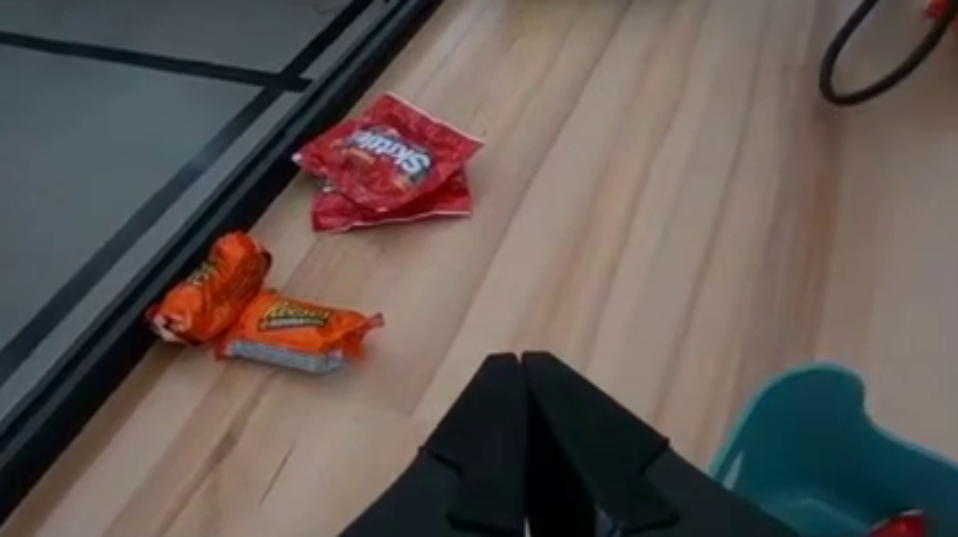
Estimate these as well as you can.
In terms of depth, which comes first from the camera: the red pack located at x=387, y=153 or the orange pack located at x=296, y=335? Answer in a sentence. The red pack located at x=387, y=153 and the orange pack located at x=296, y=335 differ in depth, and the closer of them is the orange pack.
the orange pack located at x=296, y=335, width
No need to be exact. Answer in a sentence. Side to side, the width of the orange pack located at x=296, y=335 is about 3 cm.
